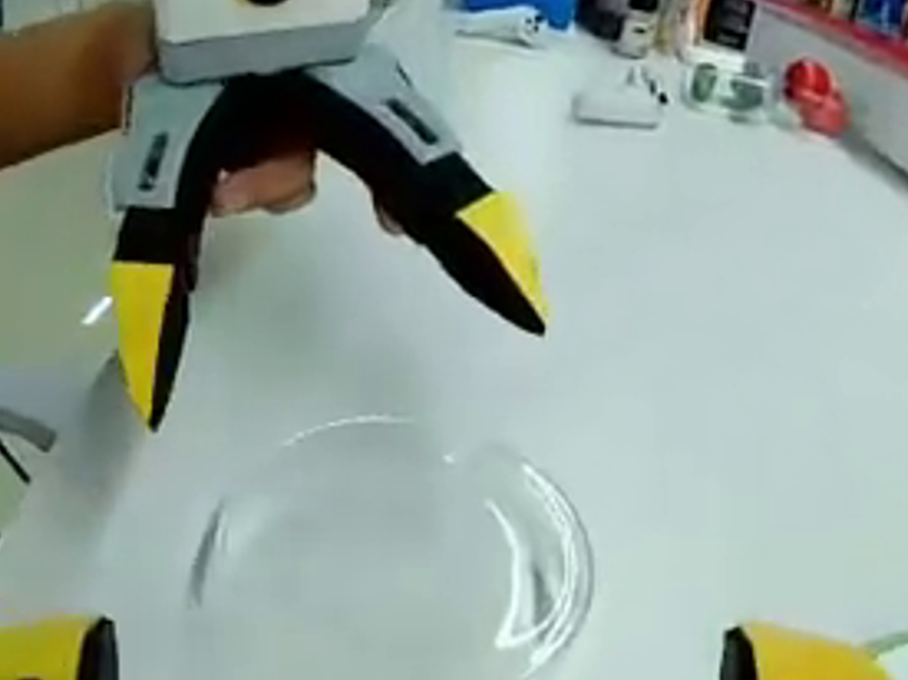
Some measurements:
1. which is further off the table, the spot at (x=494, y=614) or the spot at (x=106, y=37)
It's the spot at (x=106, y=37).
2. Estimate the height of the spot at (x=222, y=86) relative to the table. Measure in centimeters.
Its height is 10.2 cm.
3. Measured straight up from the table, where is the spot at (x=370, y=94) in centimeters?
Its height is 10.2 cm.
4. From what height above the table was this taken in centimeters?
The camera is at 17.3 cm.
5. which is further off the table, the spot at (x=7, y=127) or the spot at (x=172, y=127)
It's the spot at (x=172, y=127).
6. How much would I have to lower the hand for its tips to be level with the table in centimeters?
The tips are 6.1 cm up.
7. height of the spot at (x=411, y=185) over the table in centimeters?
It's 8.2 cm up.
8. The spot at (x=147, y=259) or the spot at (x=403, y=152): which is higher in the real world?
The spot at (x=403, y=152) is higher.
